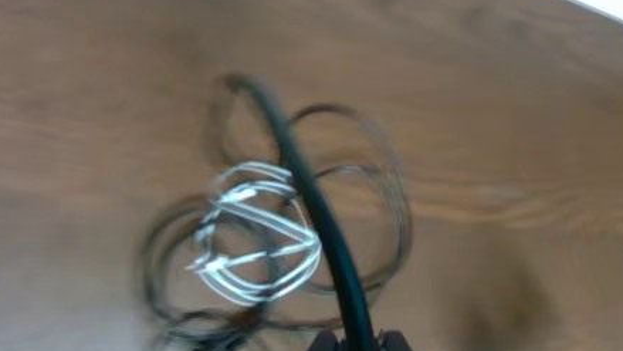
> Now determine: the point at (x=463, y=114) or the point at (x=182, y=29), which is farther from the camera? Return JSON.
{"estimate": "point at (x=463, y=114)"}
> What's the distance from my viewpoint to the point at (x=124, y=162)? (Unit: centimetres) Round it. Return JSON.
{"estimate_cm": 40}
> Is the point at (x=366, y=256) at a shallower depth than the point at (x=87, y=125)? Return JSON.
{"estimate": false}
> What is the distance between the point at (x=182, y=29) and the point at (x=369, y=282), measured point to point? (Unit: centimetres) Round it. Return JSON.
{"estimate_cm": 30}
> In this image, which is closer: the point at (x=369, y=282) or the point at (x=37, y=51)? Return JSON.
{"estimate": "point at (x=37, y=51)"}
